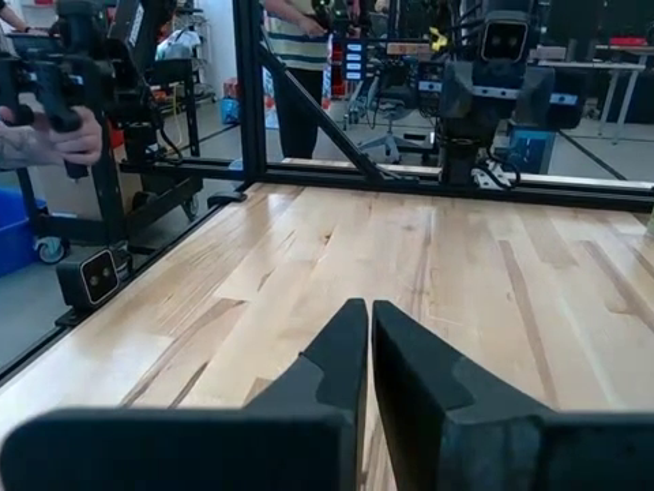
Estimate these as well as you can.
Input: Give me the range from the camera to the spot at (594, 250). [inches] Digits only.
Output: 22.3
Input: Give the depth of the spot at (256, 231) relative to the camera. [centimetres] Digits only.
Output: 60.7
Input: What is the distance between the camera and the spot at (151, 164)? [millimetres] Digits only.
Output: 884
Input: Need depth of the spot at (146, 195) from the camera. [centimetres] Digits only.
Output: 220.2
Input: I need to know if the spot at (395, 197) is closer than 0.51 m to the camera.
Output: no
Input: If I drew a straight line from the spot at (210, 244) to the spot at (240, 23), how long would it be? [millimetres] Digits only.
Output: 386
